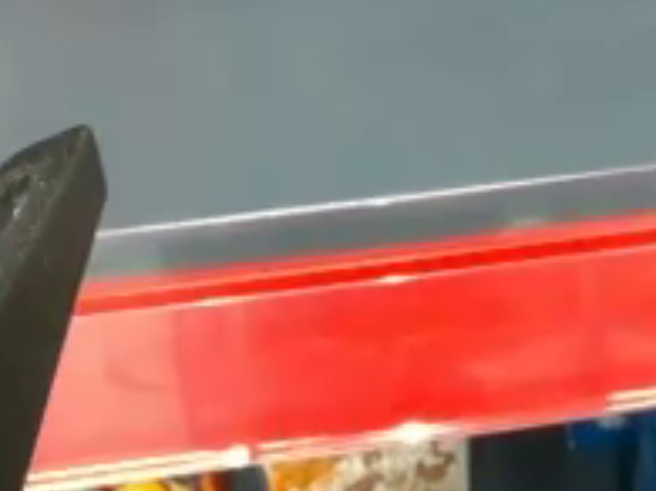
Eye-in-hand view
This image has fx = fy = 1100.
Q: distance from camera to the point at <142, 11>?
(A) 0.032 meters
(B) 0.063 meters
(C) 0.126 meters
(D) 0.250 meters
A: (D)
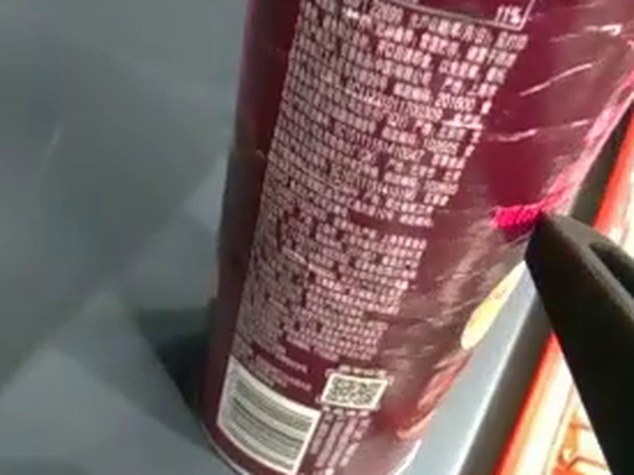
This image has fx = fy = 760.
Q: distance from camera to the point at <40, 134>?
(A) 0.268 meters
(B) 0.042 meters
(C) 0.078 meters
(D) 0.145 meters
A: (A)
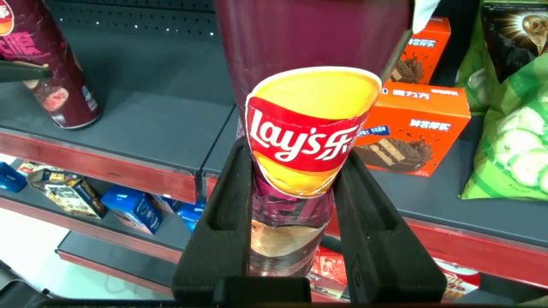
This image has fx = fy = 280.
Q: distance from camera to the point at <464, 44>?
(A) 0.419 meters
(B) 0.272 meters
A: (A)
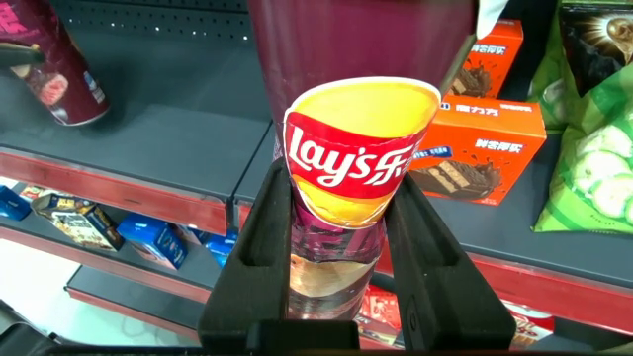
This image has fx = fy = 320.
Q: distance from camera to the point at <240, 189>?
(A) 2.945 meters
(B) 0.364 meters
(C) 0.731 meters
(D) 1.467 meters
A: (B)
